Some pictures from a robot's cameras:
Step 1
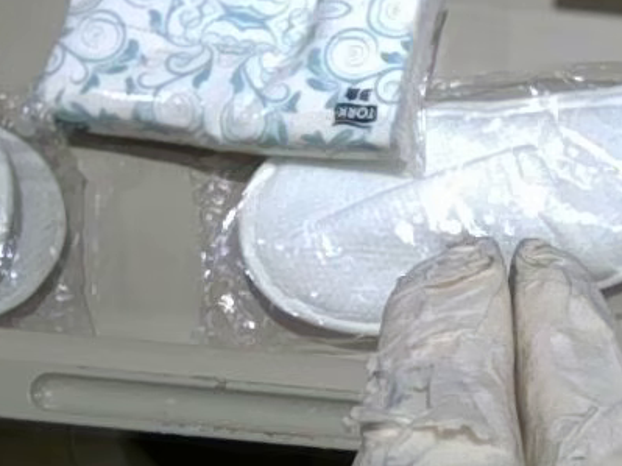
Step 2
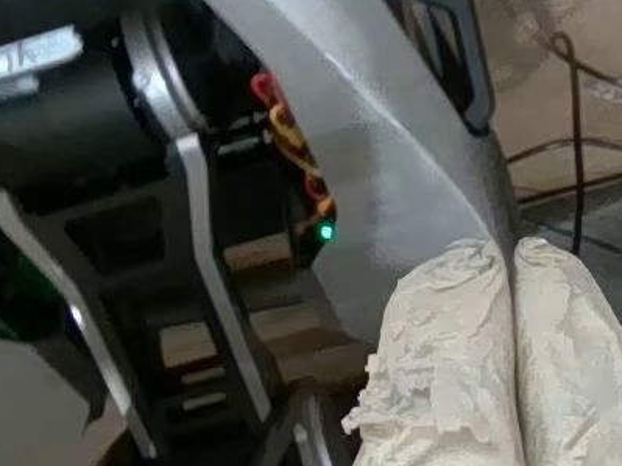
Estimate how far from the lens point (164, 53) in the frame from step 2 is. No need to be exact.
Depth: 0.72 meters.
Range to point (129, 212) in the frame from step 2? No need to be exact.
Around 0.79 meters.
